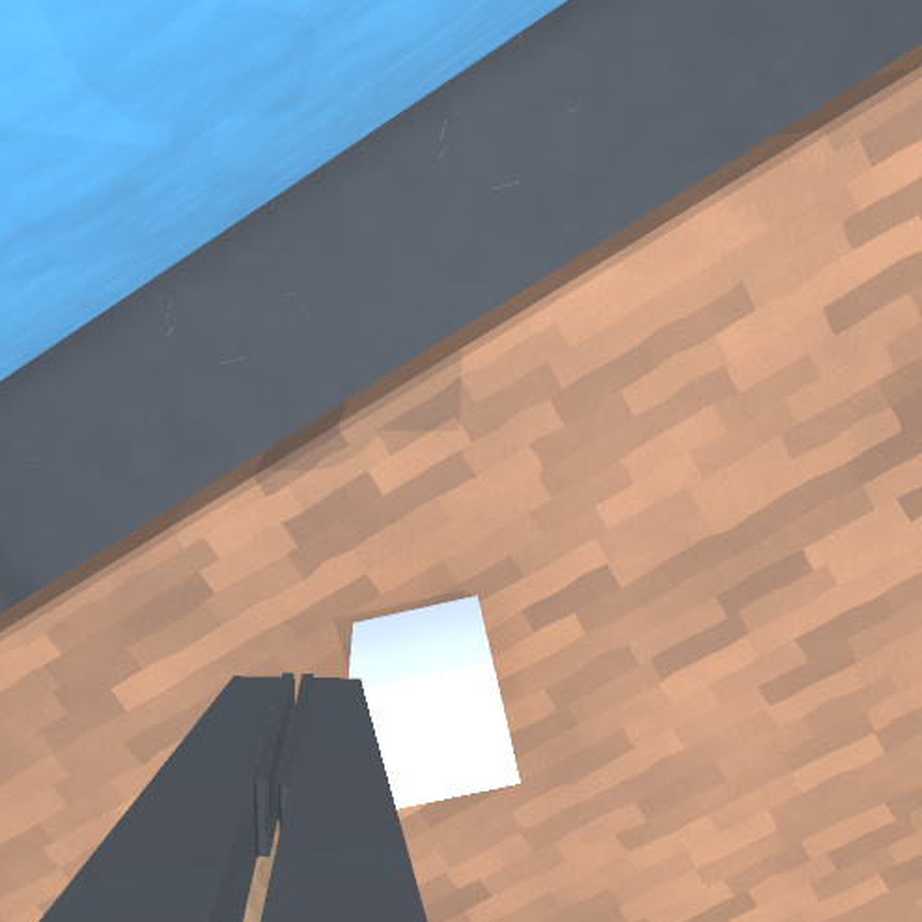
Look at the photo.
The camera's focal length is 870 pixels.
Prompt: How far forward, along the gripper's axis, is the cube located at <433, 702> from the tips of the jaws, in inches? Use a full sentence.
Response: Projected onto the approach axis, the distance from the fingertips to the cube located at <433, 702> comes to 3.4 in.

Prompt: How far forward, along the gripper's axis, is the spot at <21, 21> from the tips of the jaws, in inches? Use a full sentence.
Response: Projected onto the approach axis, the distance from the fingertips to the spot at <21, 21> comes to 3.4 in.

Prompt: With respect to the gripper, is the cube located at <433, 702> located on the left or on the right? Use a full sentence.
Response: To bring the tool in line with the cube located at <433, 702>, nudge it right.

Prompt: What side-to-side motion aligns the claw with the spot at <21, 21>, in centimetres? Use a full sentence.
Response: The left-right offset of the spot at <21, 21> with respect to the end effector is 6.1 cm left.

